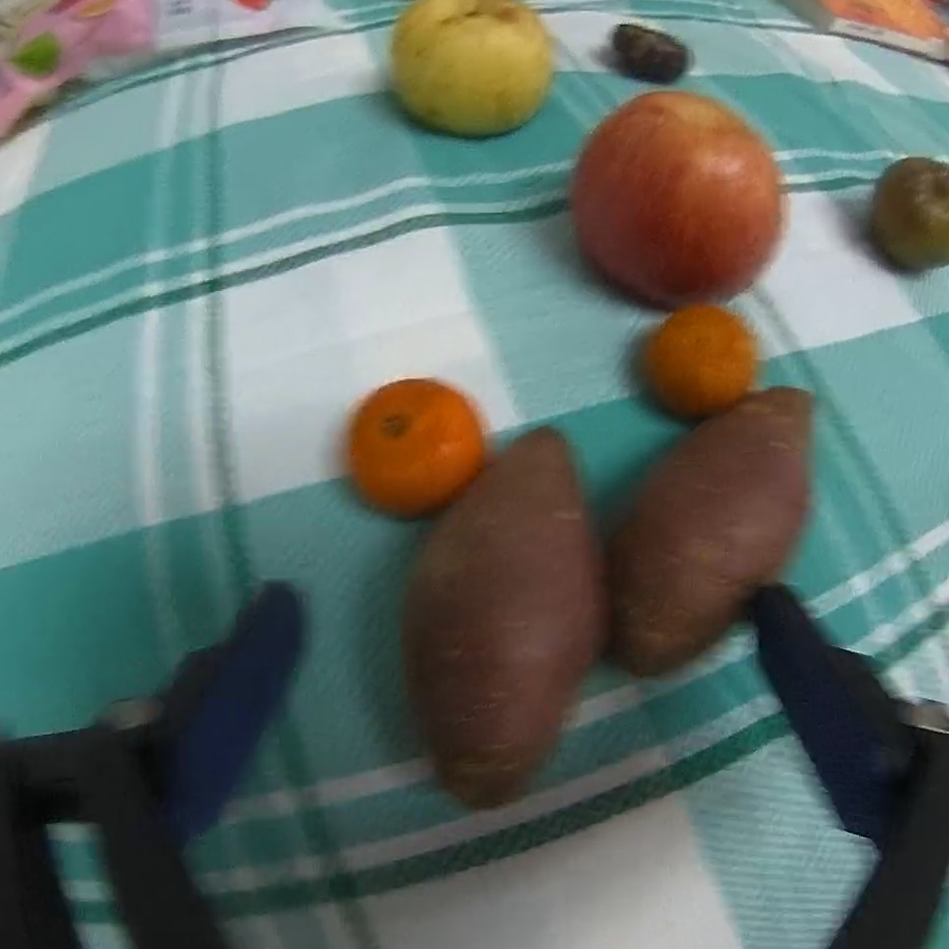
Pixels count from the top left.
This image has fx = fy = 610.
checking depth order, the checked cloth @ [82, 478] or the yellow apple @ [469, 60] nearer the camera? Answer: The checked cloth is the nearer one.
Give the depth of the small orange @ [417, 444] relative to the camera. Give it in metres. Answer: It's about 0.131 metres away.
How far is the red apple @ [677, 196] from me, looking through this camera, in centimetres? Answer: I'd estimate 14.8 centimetres.
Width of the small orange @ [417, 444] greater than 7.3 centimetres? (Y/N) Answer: N.
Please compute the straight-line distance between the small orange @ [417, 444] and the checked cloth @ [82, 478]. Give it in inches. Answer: I get 4.1 inches.
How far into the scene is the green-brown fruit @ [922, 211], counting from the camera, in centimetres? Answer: 18.7 centimetres.
